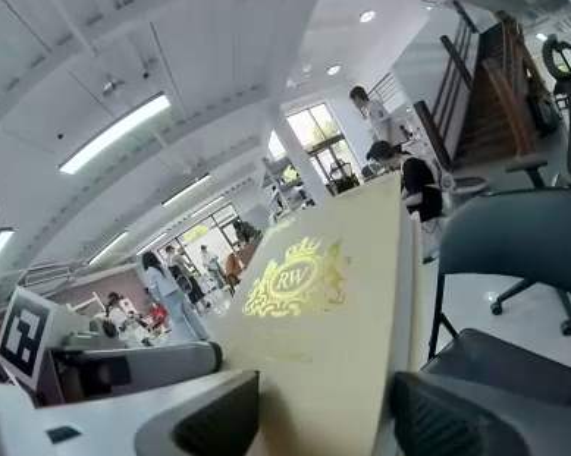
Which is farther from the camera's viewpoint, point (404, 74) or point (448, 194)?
point (404, 74)

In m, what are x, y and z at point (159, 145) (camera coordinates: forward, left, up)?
(2.976, 1.775, 1.172)

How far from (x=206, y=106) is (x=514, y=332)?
384.7 cm

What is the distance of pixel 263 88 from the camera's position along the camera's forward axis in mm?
3171

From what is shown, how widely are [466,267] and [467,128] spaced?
152.01 inches

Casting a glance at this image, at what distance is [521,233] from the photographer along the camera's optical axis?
0.883 feet

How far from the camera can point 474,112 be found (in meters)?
2.682

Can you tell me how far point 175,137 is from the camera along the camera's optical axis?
302.5 centimetres

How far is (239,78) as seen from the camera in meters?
2.751

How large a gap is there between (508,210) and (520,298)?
36.78 inches

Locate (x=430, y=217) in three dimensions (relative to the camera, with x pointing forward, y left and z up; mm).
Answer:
(1593, -1188, 120)

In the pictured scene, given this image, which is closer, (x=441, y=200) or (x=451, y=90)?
(x=441, y=200)

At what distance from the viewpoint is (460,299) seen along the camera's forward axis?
988mm

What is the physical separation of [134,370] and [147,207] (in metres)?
5.177

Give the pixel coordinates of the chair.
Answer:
(545, 291)

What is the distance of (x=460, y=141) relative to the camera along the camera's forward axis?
291.0cm

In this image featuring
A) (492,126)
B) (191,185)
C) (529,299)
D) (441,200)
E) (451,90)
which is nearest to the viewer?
(529,299)

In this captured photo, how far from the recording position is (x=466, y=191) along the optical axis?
1459 millimetres

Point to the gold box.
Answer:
(317,379)
